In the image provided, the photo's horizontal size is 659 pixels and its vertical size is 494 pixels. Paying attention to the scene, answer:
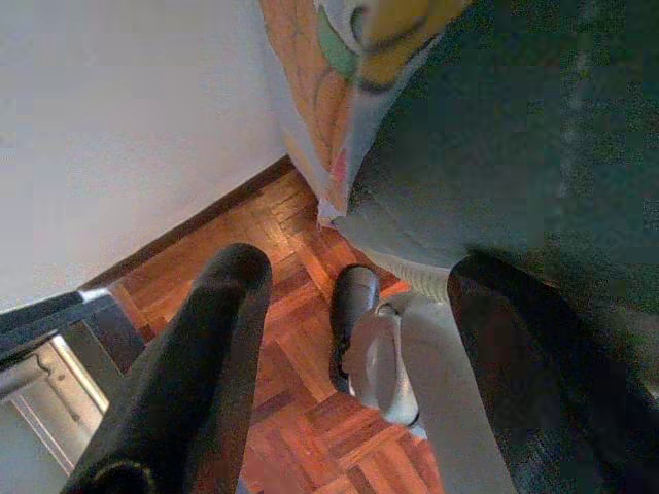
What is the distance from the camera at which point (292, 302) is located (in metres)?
0.647

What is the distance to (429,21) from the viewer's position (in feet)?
0.191

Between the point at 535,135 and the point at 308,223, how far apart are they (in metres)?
0.582

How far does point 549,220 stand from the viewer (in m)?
0.067

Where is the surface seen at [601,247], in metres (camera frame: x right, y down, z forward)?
(0.043, 0.000, 0.064)

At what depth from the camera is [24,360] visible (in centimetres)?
48.0

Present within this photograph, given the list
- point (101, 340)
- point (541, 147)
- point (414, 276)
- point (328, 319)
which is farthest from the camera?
point (328, 319)

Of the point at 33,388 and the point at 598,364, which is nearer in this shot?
the point at 598,364

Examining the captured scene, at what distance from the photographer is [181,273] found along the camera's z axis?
63.5 cm

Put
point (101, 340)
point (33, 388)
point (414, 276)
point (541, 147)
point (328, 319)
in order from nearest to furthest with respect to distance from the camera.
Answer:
1. point (541, 147)
2. point (414, 276)
3. point (33, 388)
4. point (101, 340)
5. point (328, 319)

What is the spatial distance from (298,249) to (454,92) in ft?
1.897

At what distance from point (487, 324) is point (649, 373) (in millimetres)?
27

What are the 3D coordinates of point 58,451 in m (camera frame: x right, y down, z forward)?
(-0.323, 0.243, 0.491)

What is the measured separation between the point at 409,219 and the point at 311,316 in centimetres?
55.9

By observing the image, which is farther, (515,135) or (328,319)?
(328,319)

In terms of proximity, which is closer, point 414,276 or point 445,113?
point 445,113

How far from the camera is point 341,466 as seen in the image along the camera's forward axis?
2.241 feet

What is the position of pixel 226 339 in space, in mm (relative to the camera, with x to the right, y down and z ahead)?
(-16, 14, 65)

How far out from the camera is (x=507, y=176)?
0.068m

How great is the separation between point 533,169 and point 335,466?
72.4 centimetres

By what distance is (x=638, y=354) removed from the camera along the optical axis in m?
0.067

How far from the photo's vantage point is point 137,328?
63.5 cm
